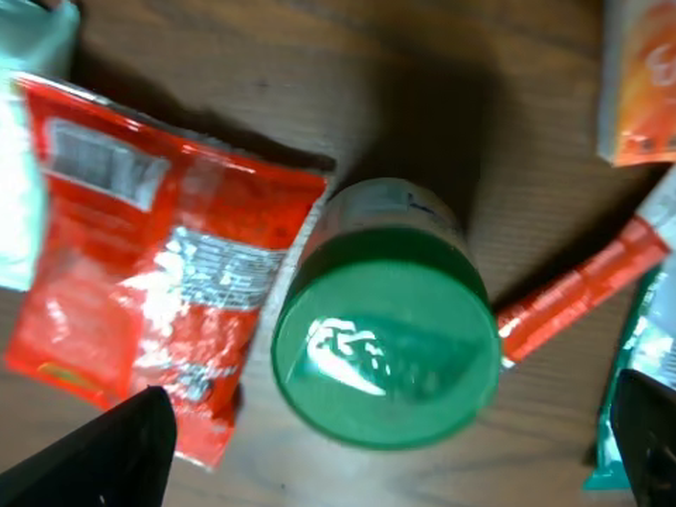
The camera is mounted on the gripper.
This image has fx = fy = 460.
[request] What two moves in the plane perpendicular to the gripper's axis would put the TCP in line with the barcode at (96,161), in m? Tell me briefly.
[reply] Go 0.105 m to the left and 0.032 m up.
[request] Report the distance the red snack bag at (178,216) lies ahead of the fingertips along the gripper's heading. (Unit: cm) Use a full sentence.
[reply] The axial distance from the jaws to the red snack bag at (178,216) is 8.5 cm.
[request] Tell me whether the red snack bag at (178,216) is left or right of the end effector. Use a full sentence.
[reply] With the gripper as reference, the red snack bag at (178,216) sits to the left.
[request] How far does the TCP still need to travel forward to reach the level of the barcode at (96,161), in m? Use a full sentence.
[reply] Only counting the approach direction, the barcode at (96,161) is forward of the fingertip plane by 0.092 m.
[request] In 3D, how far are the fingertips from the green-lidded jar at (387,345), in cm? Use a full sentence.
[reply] Measured from the fingertips, the green-lidded jar at (387,345) is 2.5 cm away.
